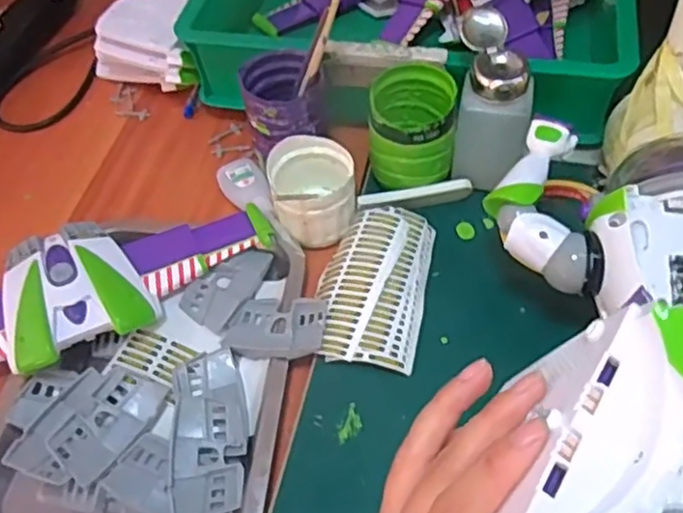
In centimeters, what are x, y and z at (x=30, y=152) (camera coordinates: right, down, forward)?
(-27.7, -9.3, 61.2)

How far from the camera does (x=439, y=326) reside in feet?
1.532

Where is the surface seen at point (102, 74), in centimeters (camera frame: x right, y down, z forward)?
(-23.0, -17.5, 66.1)

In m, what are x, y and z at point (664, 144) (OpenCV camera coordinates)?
(0.209, -0.072, 0.440)

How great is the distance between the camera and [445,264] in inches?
19.60

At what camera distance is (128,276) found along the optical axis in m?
0.475

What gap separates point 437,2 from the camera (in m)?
0.632

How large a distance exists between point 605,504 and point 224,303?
0.341 m

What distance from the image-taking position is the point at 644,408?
0.209 meters

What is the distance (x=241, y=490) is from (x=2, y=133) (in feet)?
1.346

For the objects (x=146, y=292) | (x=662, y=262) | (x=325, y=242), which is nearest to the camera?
(x=662, y=262)

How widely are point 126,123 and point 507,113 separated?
0.349 metres

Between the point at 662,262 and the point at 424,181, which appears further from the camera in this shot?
the point at 424,181

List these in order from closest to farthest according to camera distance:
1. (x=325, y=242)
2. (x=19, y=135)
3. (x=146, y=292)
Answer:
(x=146, y=292) → (x=325, y=242) → (x=19, y=135)

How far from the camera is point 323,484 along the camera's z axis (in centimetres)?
40.8

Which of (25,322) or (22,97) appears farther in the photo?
(22,97)

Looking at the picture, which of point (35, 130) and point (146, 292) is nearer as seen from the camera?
point (146, 292)

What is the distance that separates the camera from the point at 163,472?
0.417m

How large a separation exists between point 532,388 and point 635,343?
4.0 centimetres

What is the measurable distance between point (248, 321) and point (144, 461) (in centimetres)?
11.7

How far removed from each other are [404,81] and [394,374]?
0.217 metres

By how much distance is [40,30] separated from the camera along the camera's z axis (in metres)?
0.689

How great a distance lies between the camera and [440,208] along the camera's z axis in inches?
20.65
